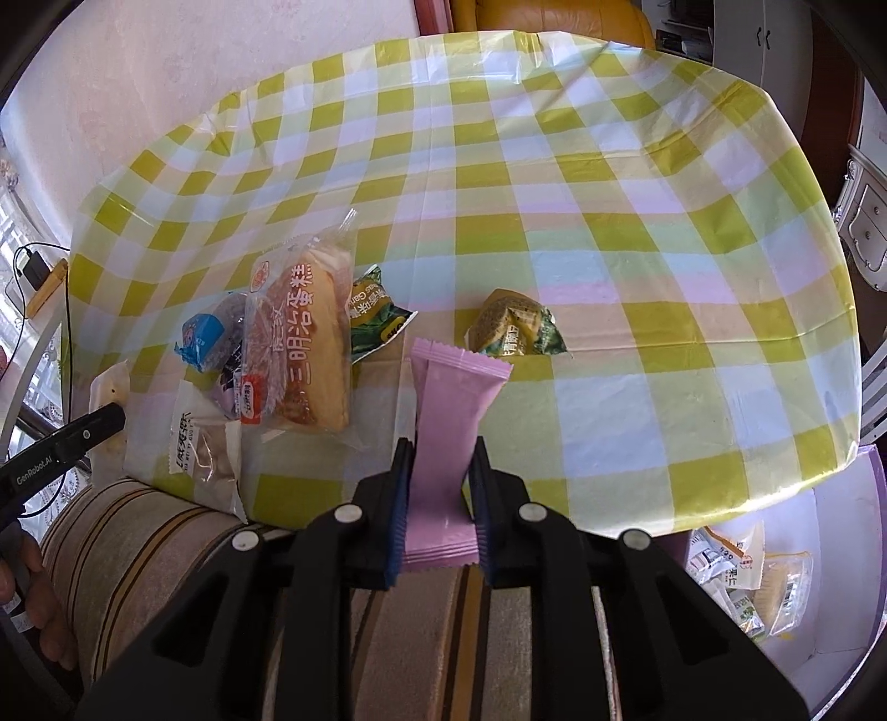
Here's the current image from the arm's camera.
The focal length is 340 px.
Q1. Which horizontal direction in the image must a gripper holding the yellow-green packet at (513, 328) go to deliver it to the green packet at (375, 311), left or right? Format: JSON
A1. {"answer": "left"}

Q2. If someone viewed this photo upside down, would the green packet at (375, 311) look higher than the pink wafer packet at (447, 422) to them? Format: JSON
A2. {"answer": "no"}

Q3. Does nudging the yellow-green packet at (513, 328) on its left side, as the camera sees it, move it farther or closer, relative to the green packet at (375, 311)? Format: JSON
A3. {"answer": "farther"}

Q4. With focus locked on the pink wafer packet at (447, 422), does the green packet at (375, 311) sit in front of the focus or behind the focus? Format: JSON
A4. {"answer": "behind the focus"}

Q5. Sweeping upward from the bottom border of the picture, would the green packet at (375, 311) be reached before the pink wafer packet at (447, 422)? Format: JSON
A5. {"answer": "no"}

